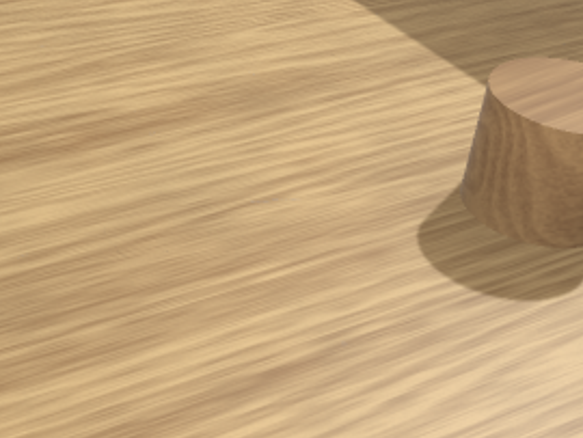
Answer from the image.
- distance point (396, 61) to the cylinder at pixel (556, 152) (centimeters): 11
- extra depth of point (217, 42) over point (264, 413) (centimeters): 15
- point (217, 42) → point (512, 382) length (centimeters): 18
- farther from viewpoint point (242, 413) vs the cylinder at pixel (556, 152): cylinder at pixel (556, 152)
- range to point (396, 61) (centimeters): 40
